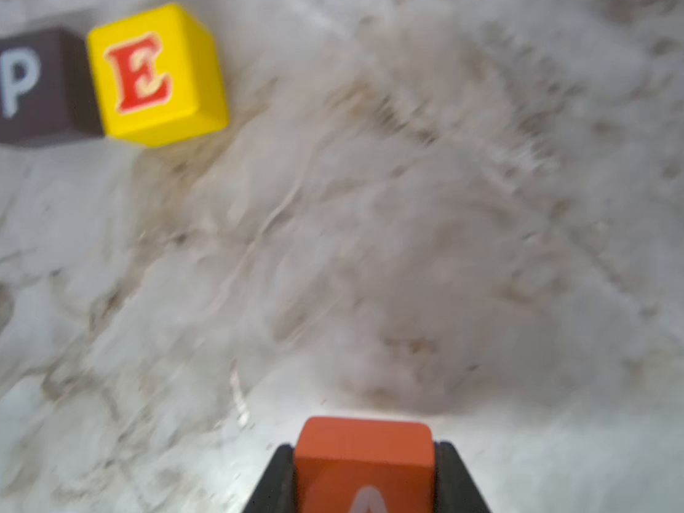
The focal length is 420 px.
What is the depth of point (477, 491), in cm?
7.8
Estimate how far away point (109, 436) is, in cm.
14.0
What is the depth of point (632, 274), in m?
0.116
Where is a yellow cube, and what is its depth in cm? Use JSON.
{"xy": [154, 59], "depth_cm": 11.3}
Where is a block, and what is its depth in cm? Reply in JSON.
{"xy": [363, 461], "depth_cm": 7.8}
